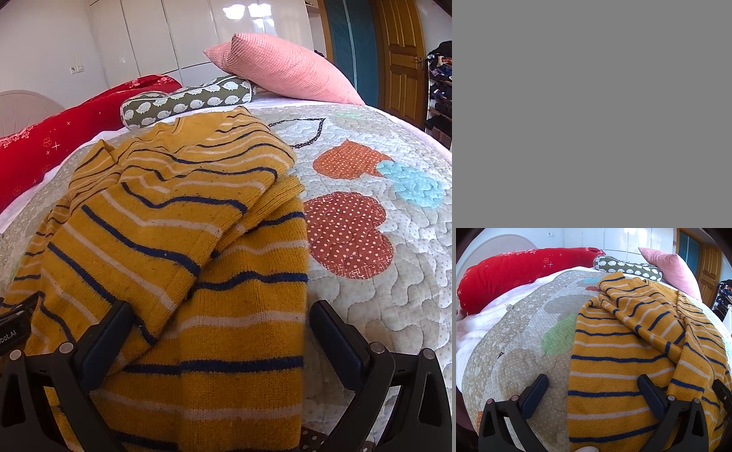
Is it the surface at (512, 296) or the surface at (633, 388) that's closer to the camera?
surface at (633, 388)
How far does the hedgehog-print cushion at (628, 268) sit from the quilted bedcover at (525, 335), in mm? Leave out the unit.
577
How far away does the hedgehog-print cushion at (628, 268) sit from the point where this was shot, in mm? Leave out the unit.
443
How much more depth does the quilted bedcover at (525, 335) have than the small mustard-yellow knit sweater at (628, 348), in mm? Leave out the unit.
26
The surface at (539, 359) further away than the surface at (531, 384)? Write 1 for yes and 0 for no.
1
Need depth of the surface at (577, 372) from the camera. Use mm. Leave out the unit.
98
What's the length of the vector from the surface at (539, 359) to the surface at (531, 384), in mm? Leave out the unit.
34
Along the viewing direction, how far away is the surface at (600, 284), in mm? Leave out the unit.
220
